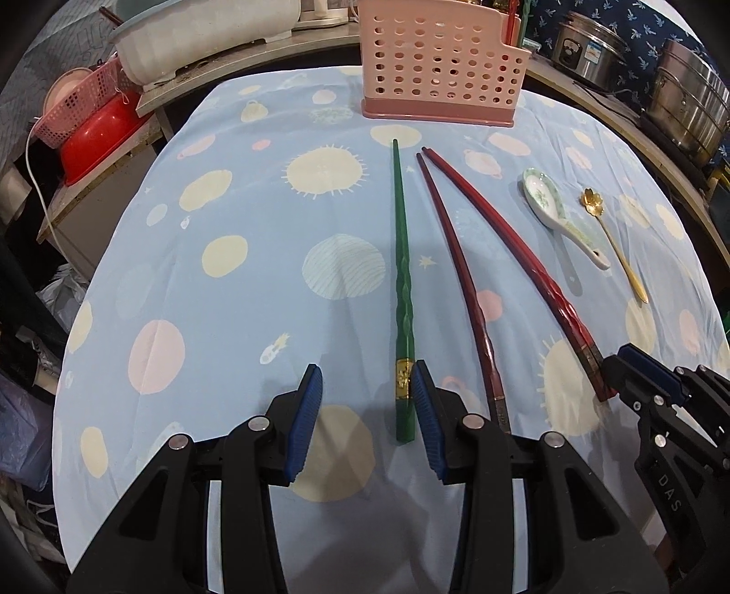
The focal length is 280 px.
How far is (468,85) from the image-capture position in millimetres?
223

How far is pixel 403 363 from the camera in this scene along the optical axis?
0.133 m

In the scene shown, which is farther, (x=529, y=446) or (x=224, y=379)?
(x=224, y=379)

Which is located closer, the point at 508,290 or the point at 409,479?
the point at 409,479

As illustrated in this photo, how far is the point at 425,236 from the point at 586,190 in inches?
7.28

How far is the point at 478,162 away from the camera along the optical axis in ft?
0.709

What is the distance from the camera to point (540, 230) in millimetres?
179

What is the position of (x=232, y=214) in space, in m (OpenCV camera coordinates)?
(-0.100, -0.061, 0.187)

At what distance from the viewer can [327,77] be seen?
1.001 ft

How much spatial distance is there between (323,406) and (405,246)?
0.341ft

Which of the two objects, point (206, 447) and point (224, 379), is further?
point (224, 379)

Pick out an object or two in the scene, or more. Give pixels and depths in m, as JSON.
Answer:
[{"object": "green chopstick", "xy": [402, 273], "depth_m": 0.160}]

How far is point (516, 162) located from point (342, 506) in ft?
0.969

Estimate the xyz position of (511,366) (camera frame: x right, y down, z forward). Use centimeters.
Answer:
(7.7, 3.7, 13.2)

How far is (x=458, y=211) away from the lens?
186mm

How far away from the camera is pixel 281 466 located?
64 millimetres

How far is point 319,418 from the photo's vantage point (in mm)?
122

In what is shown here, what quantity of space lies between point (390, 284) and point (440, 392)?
0.252 ft
